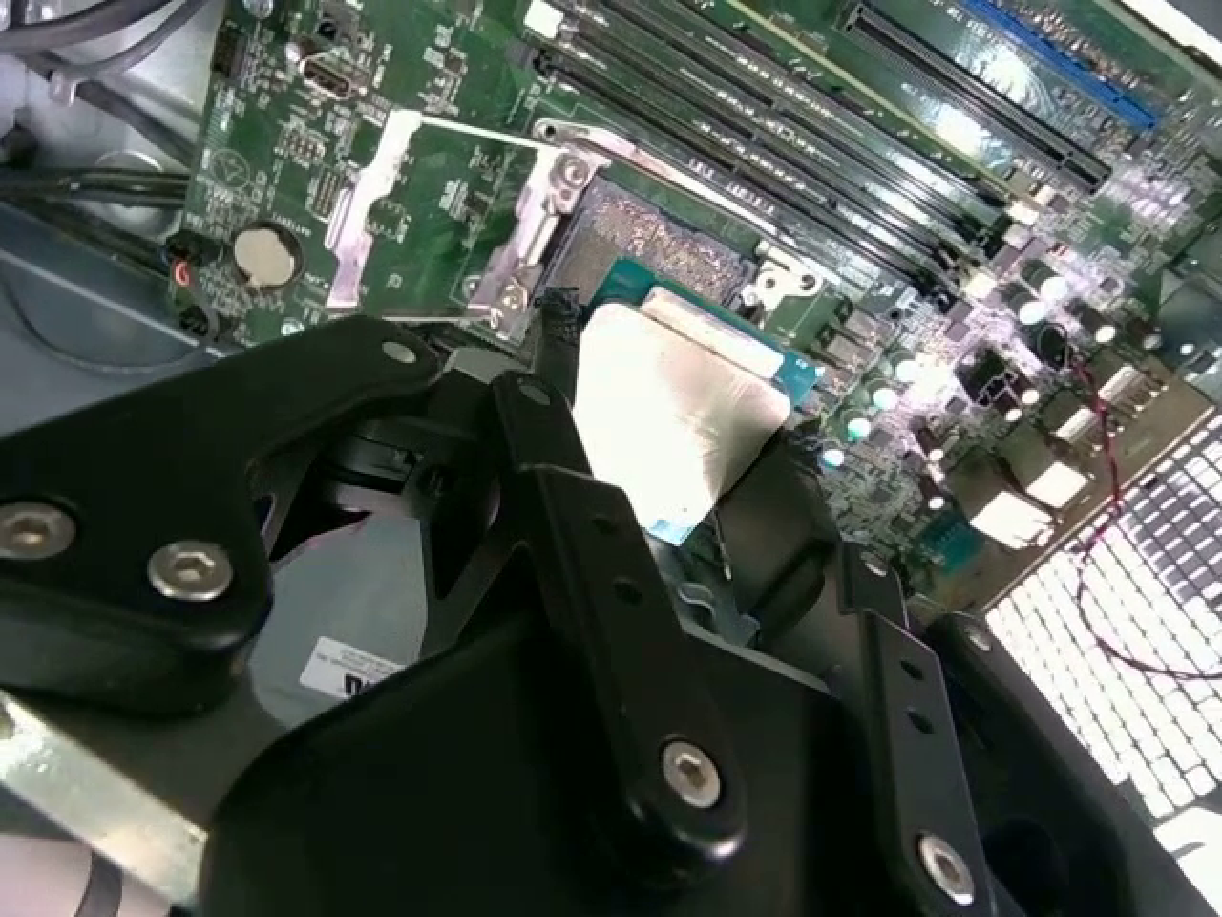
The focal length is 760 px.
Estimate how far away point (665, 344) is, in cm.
13.9
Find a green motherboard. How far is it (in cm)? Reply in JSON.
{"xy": [881, 180], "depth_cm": 22.4}
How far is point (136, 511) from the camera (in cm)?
6.3
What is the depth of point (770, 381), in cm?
14.4
